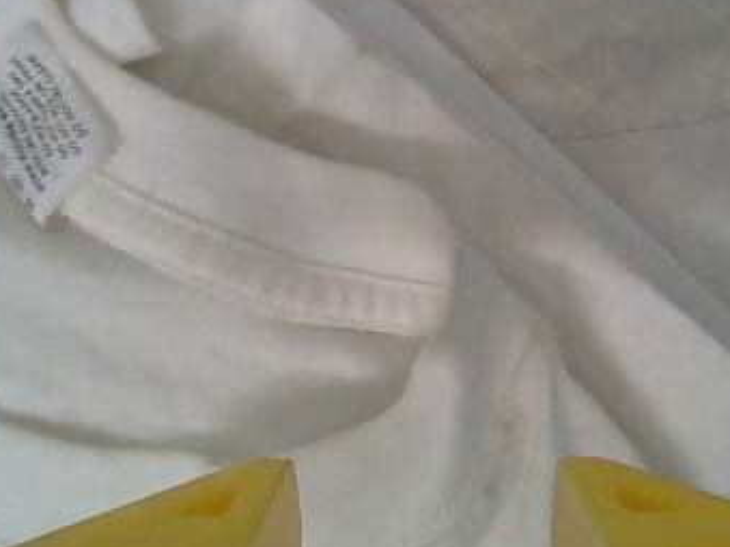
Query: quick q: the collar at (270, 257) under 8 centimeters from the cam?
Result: no
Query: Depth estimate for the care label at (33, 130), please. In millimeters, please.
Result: approximately 149 millimeters
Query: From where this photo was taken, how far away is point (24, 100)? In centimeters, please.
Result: approximately 14.9 centimeters
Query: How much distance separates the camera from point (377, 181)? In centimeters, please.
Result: approximately 15.2 centimeters
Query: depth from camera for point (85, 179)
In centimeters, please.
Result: approximately 14.6 centimeters
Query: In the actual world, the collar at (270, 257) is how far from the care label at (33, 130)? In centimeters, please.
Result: approximately 4.7 centimeters
